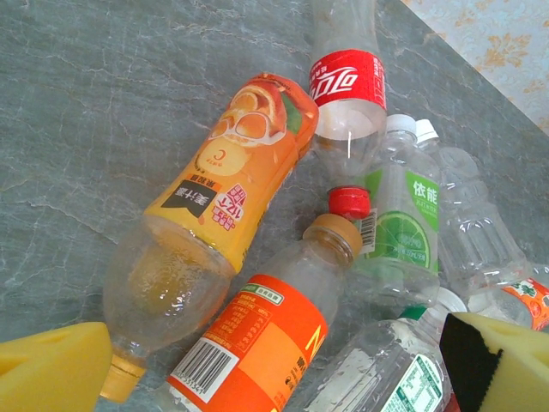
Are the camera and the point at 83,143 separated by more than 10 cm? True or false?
True.
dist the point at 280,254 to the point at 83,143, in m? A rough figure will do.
Best guess: 0.14 m.
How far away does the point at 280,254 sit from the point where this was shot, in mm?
Maybe 220 mm.
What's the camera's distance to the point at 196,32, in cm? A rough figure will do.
It's about 27 cm away.
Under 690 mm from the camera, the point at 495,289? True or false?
True.
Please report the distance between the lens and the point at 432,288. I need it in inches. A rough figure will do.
9 in from the camera.
